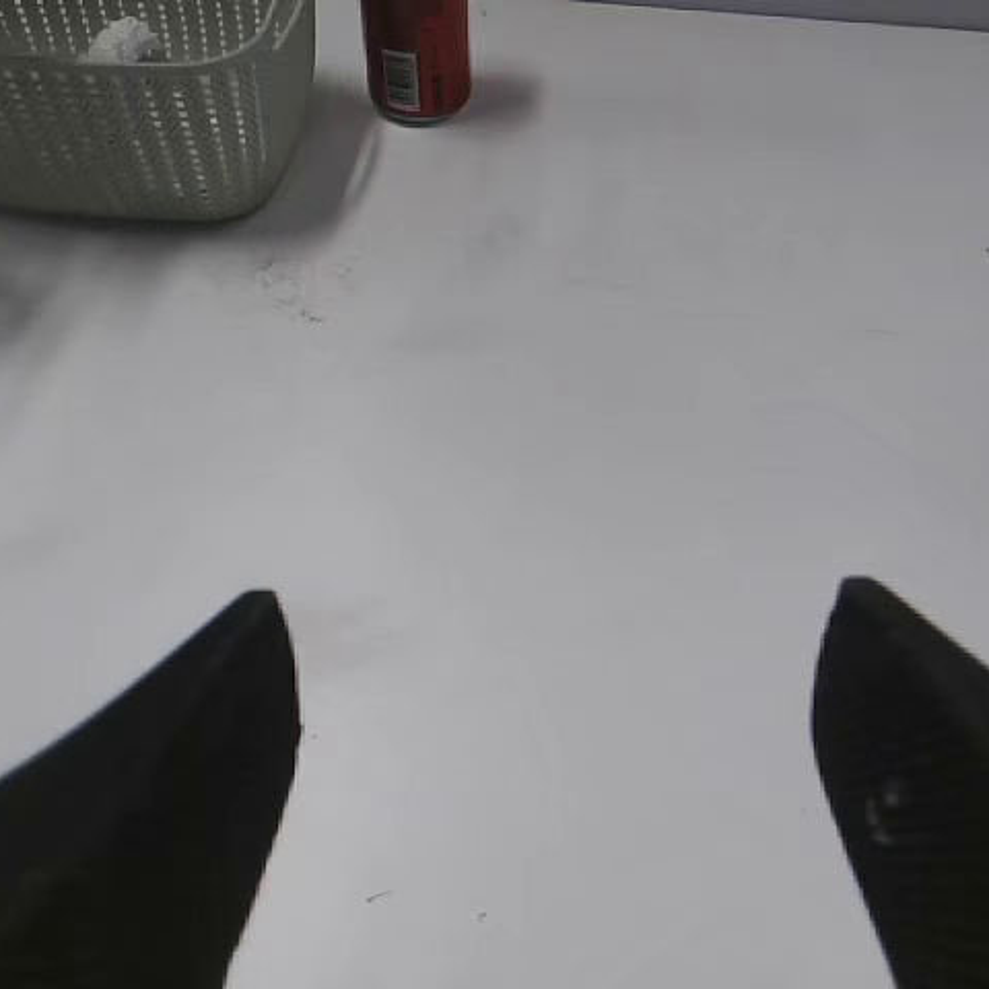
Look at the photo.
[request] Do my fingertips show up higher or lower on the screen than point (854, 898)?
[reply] Higher.
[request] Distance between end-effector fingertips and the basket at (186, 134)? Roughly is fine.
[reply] About 0.39 m.
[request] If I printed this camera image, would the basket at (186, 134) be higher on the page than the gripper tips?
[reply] Yes.
